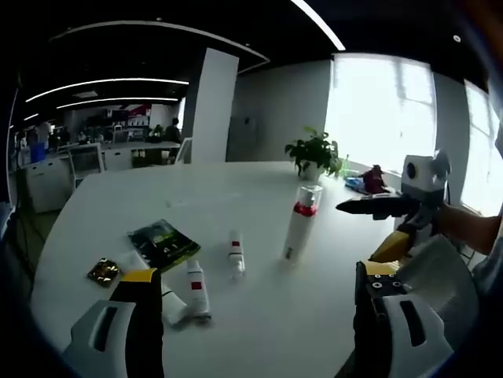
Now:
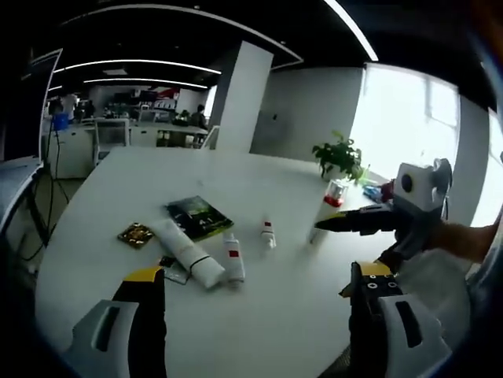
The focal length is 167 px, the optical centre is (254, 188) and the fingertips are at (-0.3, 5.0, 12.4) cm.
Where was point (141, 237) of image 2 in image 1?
[108, 274]
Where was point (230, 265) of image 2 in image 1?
[193, 299]
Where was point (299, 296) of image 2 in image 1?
[276, 323]
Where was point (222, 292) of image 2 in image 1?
[189, 328]
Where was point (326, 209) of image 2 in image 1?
[296, 221]
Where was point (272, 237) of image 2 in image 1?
[241, 259]
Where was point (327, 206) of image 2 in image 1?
[298, 217]
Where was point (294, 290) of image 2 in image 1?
[269, 317]
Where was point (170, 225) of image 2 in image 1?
[135, 258]
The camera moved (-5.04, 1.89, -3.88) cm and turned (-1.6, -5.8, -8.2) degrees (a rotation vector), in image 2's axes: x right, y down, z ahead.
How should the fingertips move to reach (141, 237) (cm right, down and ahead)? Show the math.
Same point in image 1: (108, 274)
Lens distortion: too large to triangulate
Estimated depth ≈ 25.3 cm
Right of the camera ≈ -21.7 cm
Down from the camera ≈ 9.3 cm
Offset = (right, down, depth) - fingertips = (-21.7, 9.3, 25.3) - (-0.3, 5.0, 12.4) = (-21.4, 4.3, 12.9) cm
Between the fingers? no
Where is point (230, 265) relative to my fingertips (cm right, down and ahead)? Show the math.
Same point in image 1: (193, 299)
Lens distortion: too large to triangulate
Estimated depth ≈ 23.5 cm
Right of the camera ≈ -3.7 cm
Down from the camera ≈ 11.9 cm
Offset = (right, down, depth) - fingertips = (-3.7, 11.9, 23.5) - (-0.3, 5.0, 12.4) = (-3.4, 6.9, 11.1) cm
Between the fingers? no
